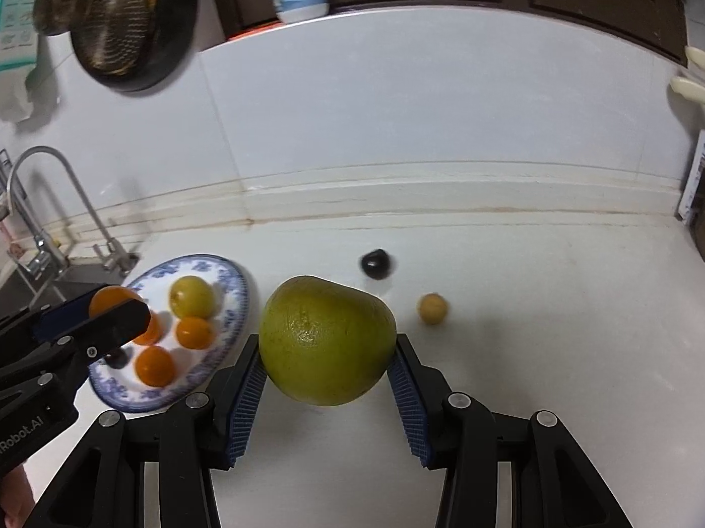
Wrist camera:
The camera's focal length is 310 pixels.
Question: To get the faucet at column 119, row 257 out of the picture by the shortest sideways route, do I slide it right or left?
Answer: left

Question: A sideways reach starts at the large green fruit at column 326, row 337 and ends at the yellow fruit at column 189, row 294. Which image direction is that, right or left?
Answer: left

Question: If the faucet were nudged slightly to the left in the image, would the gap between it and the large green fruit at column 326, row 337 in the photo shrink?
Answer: no

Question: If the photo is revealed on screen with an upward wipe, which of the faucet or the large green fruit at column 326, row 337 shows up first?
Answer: the large green fruit

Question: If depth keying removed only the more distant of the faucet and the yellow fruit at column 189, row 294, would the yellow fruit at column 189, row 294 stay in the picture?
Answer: yes

